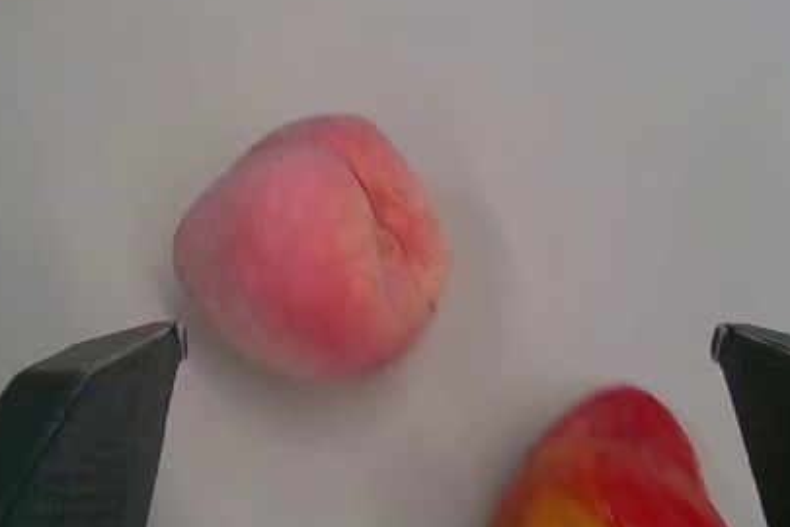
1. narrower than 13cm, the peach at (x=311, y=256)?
Yes.
